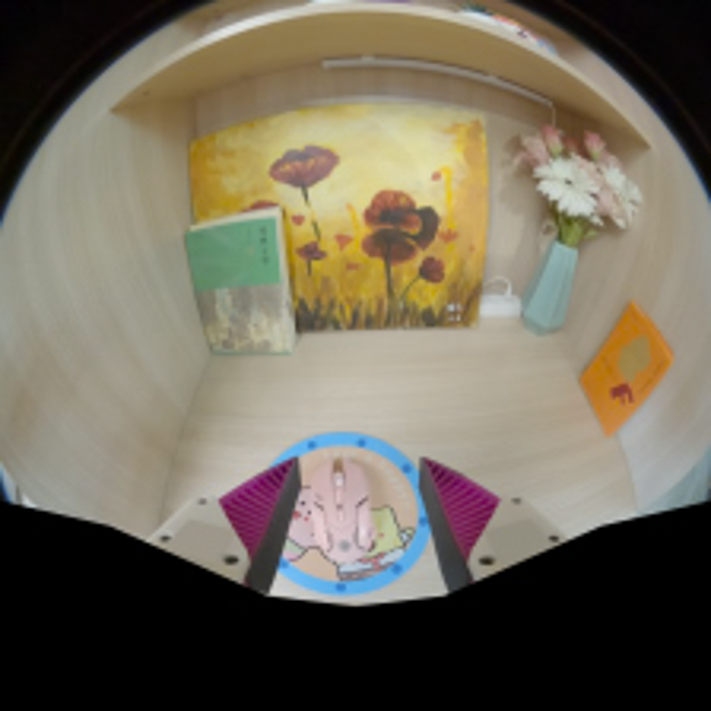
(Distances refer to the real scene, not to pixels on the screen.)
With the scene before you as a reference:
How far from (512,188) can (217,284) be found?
22.43 inches

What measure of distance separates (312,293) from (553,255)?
43.5 cm

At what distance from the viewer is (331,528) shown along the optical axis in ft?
0.803

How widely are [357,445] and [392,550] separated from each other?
14.6 cm

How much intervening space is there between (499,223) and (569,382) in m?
0.334

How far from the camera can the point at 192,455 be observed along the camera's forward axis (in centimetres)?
34.1

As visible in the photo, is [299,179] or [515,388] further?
[515,388]

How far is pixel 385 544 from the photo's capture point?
0.842 feet

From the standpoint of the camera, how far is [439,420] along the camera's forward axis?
0.371m

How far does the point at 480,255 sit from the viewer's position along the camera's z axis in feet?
1.358

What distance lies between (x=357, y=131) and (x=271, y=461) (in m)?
0.487

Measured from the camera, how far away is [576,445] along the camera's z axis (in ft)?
1.008

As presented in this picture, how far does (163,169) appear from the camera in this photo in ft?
0.859

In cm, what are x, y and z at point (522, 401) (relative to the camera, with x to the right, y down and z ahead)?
(26.3, 7.4, 37.9)

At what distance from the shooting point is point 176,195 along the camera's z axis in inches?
12.52

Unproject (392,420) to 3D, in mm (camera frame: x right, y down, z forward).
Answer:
(50, 92, 377)

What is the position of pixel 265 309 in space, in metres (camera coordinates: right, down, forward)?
(-0.150, -0.074, 0.437)

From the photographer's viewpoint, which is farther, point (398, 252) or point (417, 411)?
point (398, 252)

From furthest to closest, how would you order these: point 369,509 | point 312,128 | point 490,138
point 490,138
point 312,128
point 369,509

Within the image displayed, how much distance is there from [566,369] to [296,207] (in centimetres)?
55.8

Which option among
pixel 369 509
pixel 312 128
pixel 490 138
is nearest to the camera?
pixel 369 509

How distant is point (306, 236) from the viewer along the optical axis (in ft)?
1.352

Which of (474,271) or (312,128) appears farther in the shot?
(474,271)
